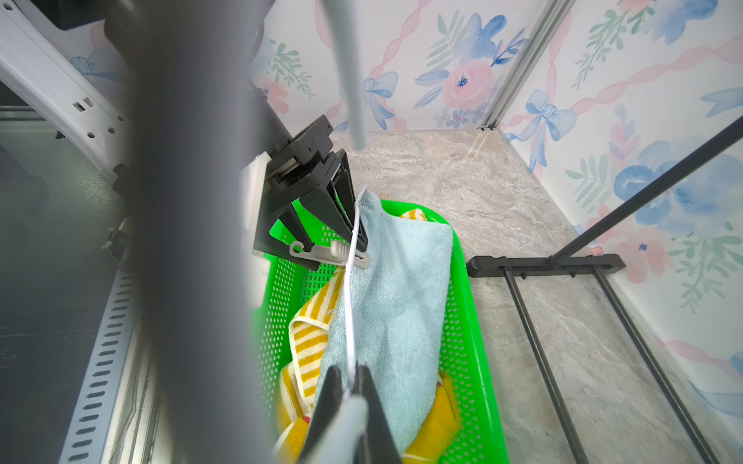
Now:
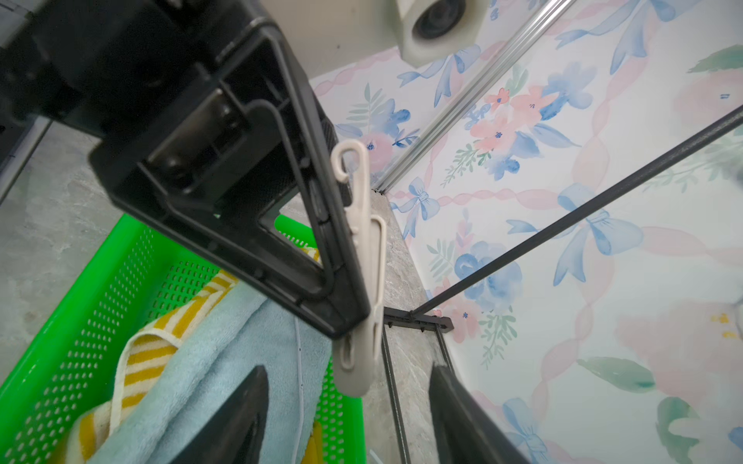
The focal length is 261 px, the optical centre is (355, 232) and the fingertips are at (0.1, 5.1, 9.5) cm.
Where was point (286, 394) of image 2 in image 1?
[409, 351]
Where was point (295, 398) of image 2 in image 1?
[418, 353]
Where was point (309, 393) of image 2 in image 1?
[430, 349]
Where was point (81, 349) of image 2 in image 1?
[270, 329]
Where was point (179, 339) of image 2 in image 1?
[316, 320]
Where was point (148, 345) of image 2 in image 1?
[300, 327]
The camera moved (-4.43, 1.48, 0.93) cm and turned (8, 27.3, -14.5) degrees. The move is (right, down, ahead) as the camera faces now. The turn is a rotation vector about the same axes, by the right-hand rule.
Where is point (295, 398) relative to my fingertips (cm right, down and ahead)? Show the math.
Same point in image 1: (418, 353)
Lens distortion: small, but non-square pixels can throw off triangulation
Depth by eye ~ 24.8 cm
Right of the camera ~ -5.7 cm
Down from the camera ~ 14.7 cm
From the fingertips = (right, down, depth) - fingertips = (-5.7, 14.7, 24.8) - (0.1, 5.1, 9.5) = (-5.8, 9.6, 15.3) cm
Between the fingers? no
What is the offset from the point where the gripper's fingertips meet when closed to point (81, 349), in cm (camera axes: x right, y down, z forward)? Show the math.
Same point in image 1: (270, 329)
Lens distortion: small, but non-square pixels can throw off triangulation
Depth by eye ~ 19.4 cm
Right of the camera ~ -20.5 cm
Down from the camera ~ 8.2 cm
From the fingertips = (right, down, depth) - fingertips = (-20.5, 8.2, 19.4) - (0.1, 5.1, 9.5) = (-20.6, 3.1, 9.9) cm
Between the fingers? no
